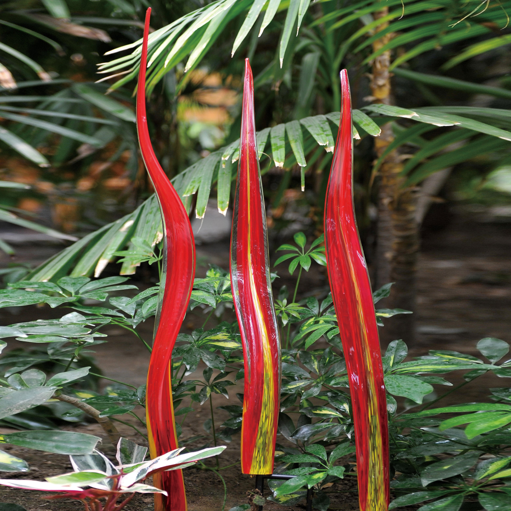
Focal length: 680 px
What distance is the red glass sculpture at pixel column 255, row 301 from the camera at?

~127.2 centimetres

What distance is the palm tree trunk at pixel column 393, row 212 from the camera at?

~235.0 centimetres

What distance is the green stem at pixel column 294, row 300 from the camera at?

~164.1 centimetres

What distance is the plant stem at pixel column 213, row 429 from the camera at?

~154.8 centimetres

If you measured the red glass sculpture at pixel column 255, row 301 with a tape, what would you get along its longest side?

~77.9 centimetres

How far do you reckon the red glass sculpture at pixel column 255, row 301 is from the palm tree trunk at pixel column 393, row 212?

~120.3 centimetres

